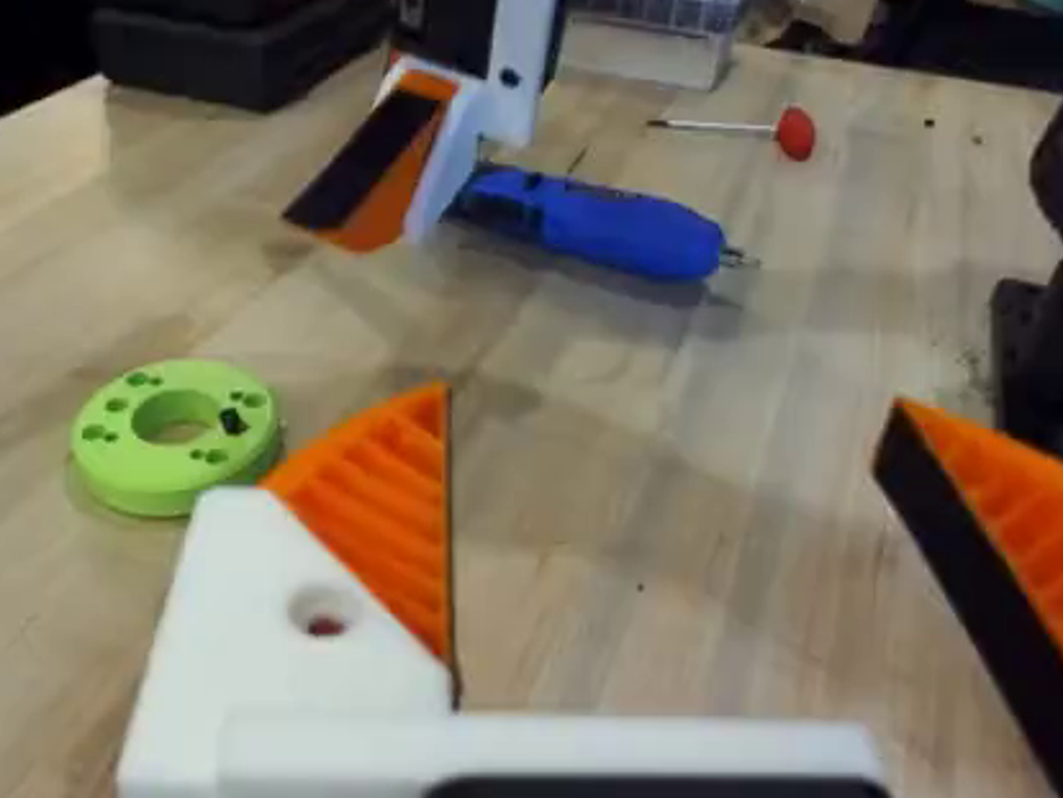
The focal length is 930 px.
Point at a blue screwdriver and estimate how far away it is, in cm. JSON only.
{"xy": [625, 232], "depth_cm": 53.1}
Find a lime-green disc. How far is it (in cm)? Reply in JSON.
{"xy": [175, 432], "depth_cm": 42.8}
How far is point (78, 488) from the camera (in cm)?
40.2
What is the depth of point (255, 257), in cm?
56.0
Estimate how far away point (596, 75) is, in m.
0.83
